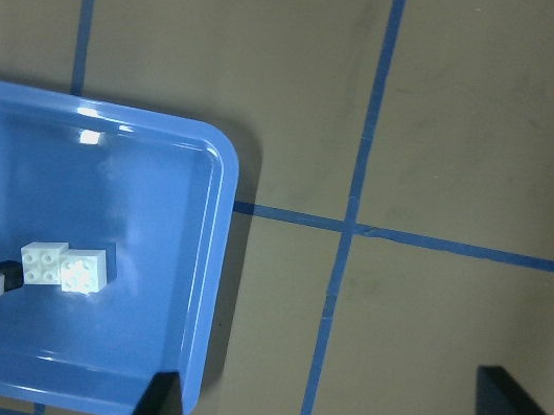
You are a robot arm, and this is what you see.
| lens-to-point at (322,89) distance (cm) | 39.4 |
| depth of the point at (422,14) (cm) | 37.8 |
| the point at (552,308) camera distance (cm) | 42.0 |
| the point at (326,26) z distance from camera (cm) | 38.4 |
